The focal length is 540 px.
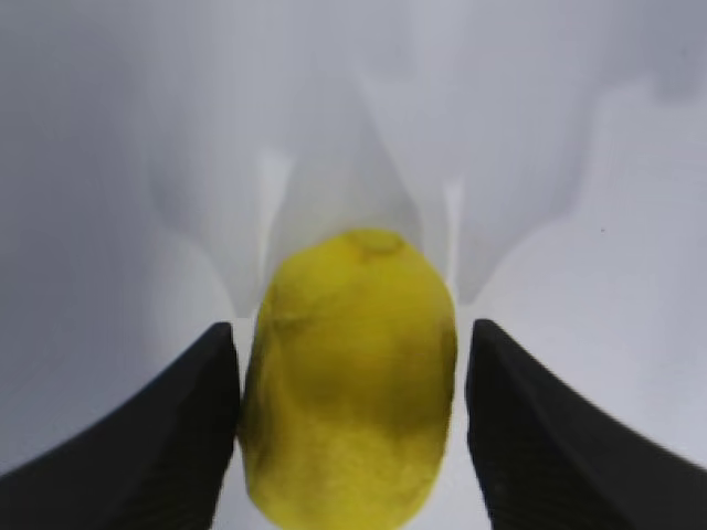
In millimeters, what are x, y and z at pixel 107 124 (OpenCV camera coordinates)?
(-60, -29, 132)

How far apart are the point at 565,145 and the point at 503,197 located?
0.77 inches

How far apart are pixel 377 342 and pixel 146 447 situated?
45mm

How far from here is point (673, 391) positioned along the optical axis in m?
0.153

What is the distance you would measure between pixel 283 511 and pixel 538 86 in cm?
11.1

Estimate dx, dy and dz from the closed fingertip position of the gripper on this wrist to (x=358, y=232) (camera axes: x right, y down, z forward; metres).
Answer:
(0.002, -0.029, 0.016)

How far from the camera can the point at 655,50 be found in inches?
5.19

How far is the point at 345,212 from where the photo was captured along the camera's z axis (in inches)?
5.42

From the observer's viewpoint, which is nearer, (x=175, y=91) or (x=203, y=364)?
(x=203, y=364)

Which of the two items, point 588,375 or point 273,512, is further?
point 588,375

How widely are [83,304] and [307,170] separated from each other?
0.221 ft

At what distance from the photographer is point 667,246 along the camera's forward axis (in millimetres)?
143

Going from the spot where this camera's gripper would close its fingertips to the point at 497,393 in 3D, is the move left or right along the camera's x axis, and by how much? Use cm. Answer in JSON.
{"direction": "right", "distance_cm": 2.6}

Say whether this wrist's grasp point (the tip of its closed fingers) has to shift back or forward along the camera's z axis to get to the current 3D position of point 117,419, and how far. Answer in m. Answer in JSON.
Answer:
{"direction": "back", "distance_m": 0.042}

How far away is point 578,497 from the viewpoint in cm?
6.5

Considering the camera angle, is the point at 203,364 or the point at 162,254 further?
the point at 162,254

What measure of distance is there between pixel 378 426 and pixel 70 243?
0.295ft

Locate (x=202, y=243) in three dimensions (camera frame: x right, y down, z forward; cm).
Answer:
(-3.9, 0.0, 13.8)

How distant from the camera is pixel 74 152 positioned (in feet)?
0.436

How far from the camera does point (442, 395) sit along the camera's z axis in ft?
0.359

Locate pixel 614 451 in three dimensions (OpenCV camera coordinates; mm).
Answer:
(34, 27, 72)

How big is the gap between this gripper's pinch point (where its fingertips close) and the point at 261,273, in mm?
36

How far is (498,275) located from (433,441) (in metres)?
0.051

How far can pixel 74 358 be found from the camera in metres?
0.144

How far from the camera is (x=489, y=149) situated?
0.444 ft
